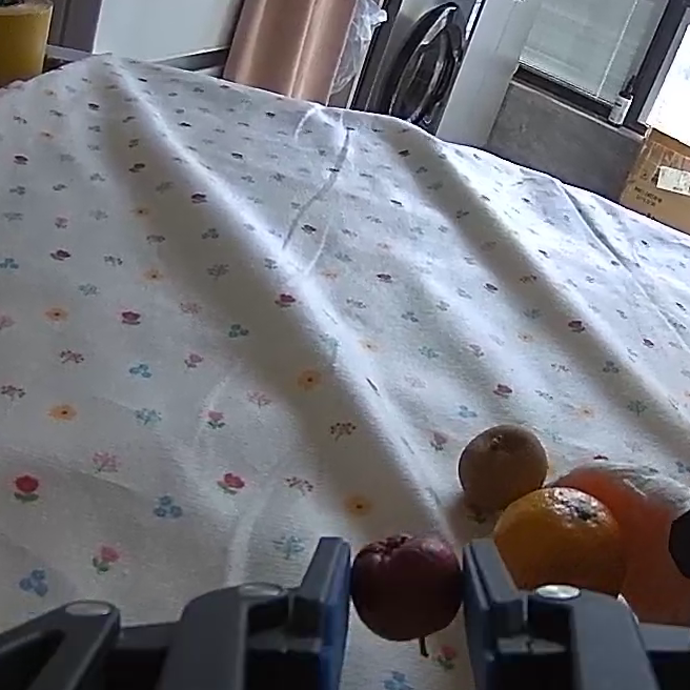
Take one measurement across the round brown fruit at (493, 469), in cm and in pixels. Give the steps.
True span ~ 2.7 cm
Opposite edges: (462, 485), (542, 445)
Span in pixels = sqrt((542 - 462)**2 + (485 - 445)**2) = 89 px
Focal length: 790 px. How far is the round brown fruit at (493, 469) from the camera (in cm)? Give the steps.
Depth = focal length * true span / span in pixels = 790 * 2.7 / 89 = 24.0 cm
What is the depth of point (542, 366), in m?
0.322
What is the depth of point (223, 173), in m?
0.376
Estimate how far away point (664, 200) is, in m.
2.409
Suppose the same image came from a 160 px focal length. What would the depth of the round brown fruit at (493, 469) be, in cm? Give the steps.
Depth = focal length * true span / span in pixels = 160 * 2.7 / 89 = 4.9 cm
